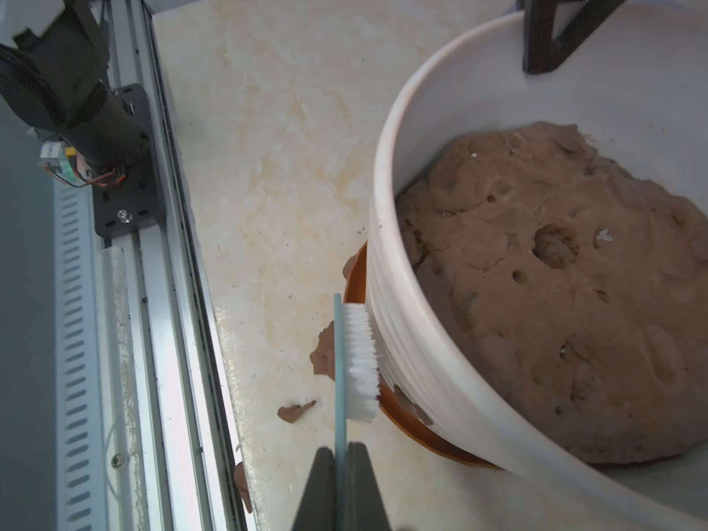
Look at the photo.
The estimated depth of the saucer at (410, 430) from the camera is 21.8 cm.
Comparing how far the soil mound at (581, 295) and the brush at (357, 359) are from the camera, the farther is the soil mound.
The spot at (459, 260) appears at a camera distance of 16.0 cm.
